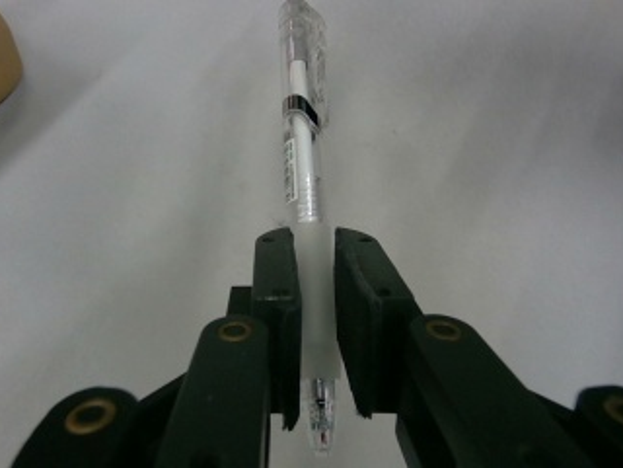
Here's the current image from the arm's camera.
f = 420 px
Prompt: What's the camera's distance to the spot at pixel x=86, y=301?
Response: 0.141 m.

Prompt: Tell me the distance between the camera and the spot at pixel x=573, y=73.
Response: 0.234 m.

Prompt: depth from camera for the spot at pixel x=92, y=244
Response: 0.148 m.

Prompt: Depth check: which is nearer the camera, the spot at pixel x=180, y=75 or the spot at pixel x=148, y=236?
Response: The spot at pixel x=148, y=236.

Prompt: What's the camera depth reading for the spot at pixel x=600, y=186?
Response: 0.210 m.

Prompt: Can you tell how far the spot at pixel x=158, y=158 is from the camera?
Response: 0.165 m.

